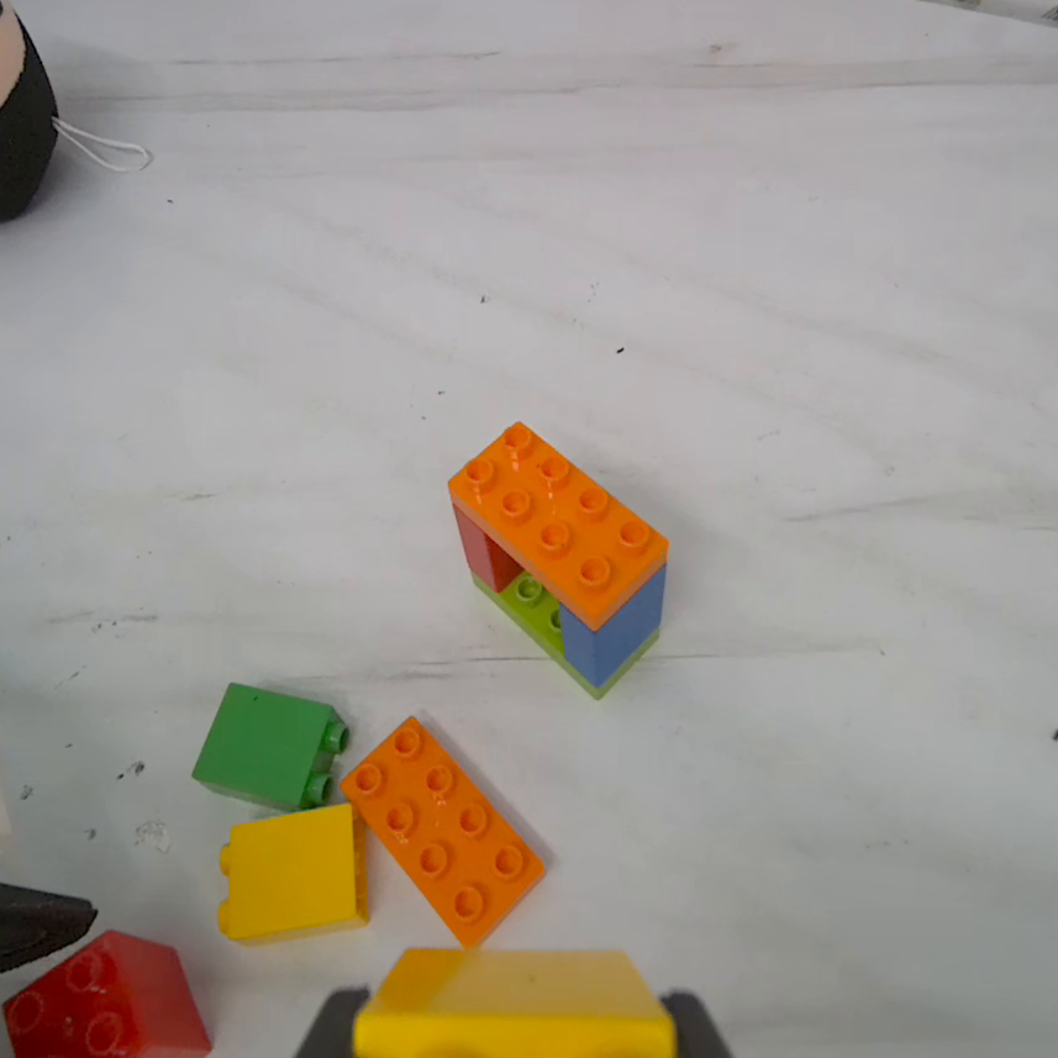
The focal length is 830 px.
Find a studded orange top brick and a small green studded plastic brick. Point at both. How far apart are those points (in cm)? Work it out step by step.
Studded orange top brick: at (591, 551), depth ~ 23.7 cm
Small green studded plastic brick: at (270, 747), depth ~ 26.7 cm
Offset across the image ~ 11.6 cm
Depth offset = 26.7 - 23.7 = 3.0 cm
Straight-line distance = sqrt(offset across the image**2 + depth offset**2) = sqrt(11.6**2 + 3.0**2) = 12.0 cm
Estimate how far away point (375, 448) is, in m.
0.342
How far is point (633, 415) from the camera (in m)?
0.337
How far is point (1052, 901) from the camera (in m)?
0.238
